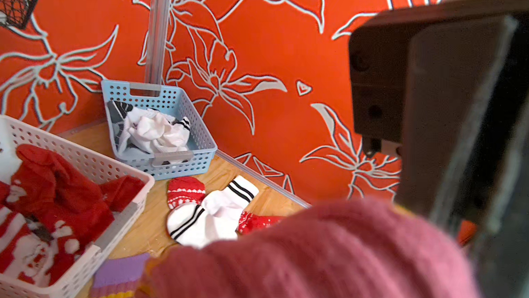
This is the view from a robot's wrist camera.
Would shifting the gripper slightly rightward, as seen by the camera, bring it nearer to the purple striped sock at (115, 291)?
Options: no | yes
no
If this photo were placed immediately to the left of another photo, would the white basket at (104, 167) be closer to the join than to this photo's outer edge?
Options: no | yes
no
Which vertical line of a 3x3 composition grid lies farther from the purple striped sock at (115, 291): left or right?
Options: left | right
right
